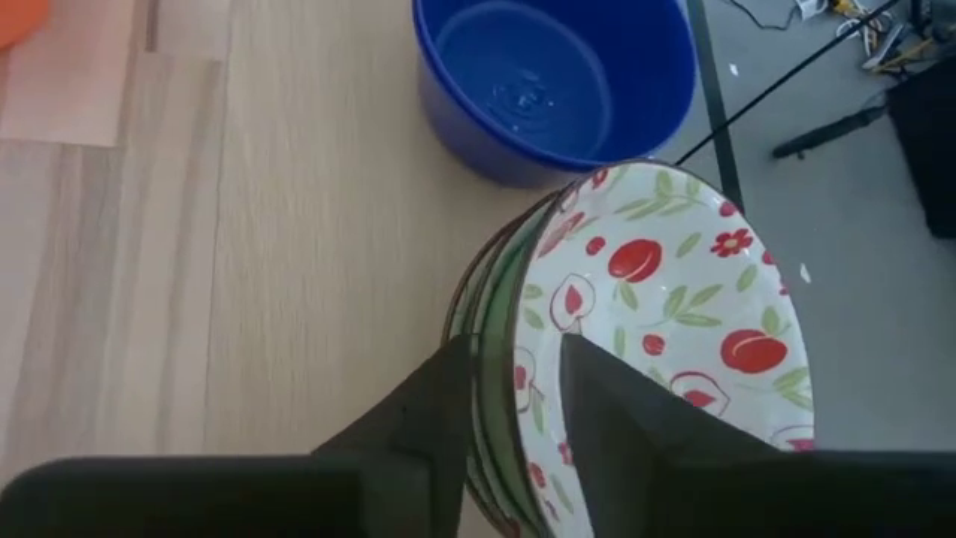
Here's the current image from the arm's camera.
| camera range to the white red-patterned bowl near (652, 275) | 0.17 m. |
